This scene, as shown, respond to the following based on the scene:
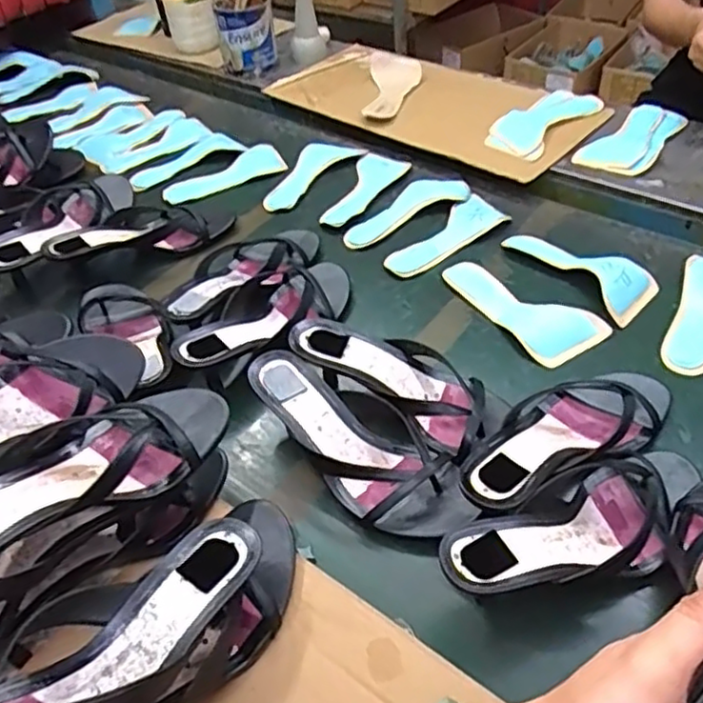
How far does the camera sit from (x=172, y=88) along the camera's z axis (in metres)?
1.314

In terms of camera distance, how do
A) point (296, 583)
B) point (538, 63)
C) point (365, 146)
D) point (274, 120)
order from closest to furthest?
point (296, 583)
point (365, 146)
point (274, 120)
point (538, 63)

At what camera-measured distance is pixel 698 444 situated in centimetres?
61.1

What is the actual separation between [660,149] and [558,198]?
0.552 ft

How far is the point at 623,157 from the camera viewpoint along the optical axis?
916 mm

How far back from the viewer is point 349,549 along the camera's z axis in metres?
0.577

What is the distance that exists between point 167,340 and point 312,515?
0.240m

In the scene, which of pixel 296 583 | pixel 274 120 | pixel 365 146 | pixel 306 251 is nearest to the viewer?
pixel 296 583

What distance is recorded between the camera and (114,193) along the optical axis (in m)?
0.996

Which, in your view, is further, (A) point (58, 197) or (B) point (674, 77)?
(B) point (674, 77)

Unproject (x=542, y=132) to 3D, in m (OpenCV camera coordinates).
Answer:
(0.277, -0.317, 0.963)

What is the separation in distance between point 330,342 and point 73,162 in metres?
0.655

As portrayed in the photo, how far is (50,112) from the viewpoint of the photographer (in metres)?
1.272

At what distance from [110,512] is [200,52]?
1.141 metres

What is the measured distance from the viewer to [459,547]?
1.610 feet

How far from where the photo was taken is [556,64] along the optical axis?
2614 millimetres

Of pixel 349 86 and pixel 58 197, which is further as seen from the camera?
pixel 349 86

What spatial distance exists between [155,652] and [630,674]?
29.3 cm

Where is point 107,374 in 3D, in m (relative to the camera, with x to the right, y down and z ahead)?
(-0.215, 0.021, 0.590)

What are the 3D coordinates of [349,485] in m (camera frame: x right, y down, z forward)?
(-0.002, 0.118, 0.589)

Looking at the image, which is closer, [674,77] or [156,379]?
[156,379]

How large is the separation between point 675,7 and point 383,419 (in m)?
0.872

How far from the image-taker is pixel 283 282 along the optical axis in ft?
2.603
